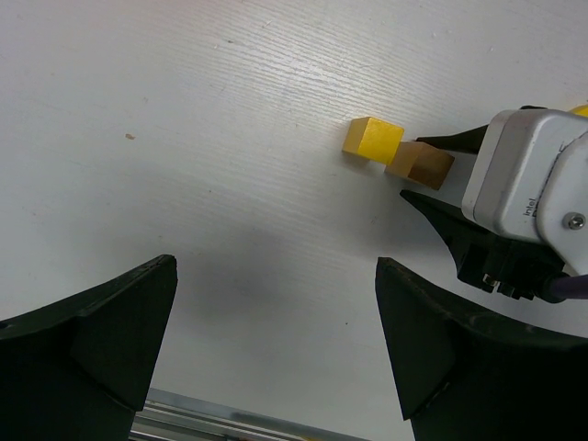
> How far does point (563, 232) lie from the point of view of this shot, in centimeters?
about 11.6 centimeters
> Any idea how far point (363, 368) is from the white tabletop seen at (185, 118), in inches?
about 10.2 inches
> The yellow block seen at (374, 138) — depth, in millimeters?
about 228 millimeters
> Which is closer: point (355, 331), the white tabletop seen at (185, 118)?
the white tabletop seen at (185, 118)
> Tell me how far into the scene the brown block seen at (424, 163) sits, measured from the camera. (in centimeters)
about 23.3 centimeters
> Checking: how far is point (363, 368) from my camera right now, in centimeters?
about 32.2 centimeters
